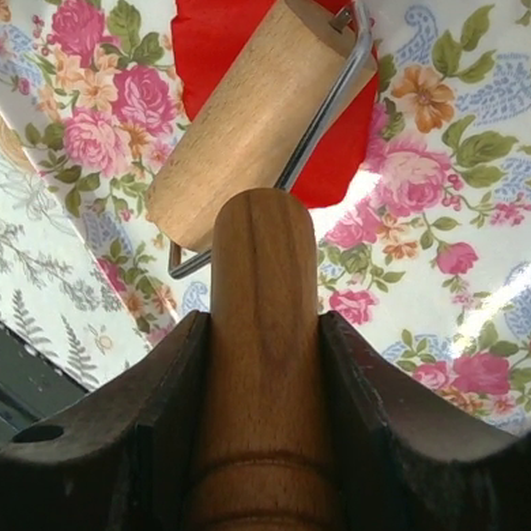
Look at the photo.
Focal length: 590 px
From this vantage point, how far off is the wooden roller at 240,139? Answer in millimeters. Roughly 195 mm from the viewpoint.
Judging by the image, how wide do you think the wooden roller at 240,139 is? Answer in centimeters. About 3.4 cm, judging by the image.
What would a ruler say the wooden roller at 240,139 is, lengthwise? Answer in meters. About 0.097 m, I think.
